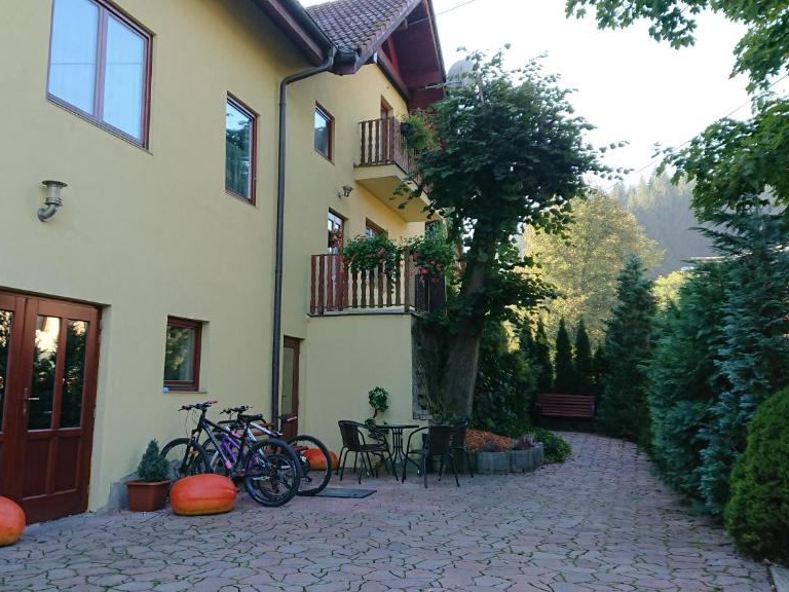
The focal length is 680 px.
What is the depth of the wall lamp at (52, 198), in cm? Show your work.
Edges: (52, 179), (45, 222)
Actual span ~ 38.0 cm
Span in pixels = sqrt((52 - 45)**2 + (222 - 179)**2) = 44 px
Distance from the camera = focal length * actual span / span in pixels = 680 * 38.0 / 44 = 587.3 cm
